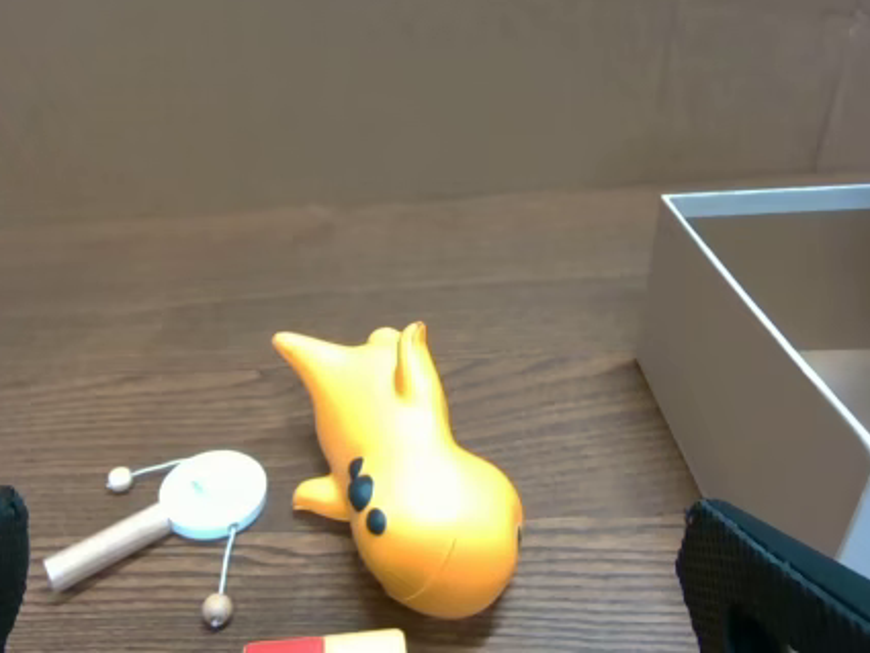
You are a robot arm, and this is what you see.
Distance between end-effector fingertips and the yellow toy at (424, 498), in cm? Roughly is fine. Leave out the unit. 15
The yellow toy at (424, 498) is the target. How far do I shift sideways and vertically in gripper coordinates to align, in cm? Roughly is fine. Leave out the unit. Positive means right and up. (2, -10)
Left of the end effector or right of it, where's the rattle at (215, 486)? left
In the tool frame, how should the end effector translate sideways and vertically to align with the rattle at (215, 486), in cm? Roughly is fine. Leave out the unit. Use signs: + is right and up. (-7, -15)
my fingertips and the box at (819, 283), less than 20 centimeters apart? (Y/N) N
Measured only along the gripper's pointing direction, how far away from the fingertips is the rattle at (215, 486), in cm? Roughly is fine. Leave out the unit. 17
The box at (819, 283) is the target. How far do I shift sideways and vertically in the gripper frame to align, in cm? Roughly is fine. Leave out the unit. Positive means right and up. (24, -8)
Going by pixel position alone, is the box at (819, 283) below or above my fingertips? above
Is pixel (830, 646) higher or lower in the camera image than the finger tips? lower
